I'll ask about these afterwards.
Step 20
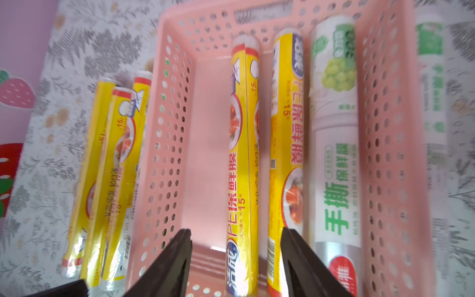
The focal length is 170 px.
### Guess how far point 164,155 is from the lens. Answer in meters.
0.215

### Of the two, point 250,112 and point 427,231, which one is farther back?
point 250,112

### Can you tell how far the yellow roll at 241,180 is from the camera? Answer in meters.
0.199

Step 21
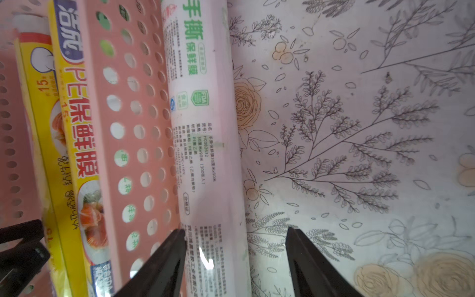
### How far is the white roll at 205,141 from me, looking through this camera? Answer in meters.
0.106

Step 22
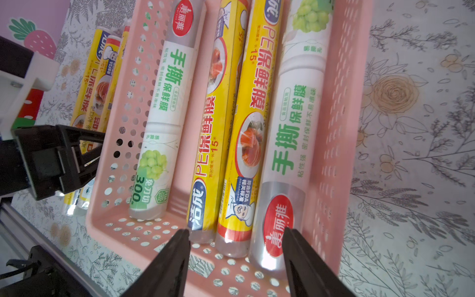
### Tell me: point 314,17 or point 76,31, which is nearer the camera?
point 314,17

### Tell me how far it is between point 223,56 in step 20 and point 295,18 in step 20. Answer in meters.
0.111

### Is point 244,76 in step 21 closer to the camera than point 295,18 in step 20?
Yes.

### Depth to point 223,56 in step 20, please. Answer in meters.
0.266

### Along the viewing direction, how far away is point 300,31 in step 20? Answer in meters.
0.208

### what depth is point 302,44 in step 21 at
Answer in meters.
0.128

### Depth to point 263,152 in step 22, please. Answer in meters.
0.191

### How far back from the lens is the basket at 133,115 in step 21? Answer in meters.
0.102

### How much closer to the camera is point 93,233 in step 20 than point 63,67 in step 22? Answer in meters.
0.168

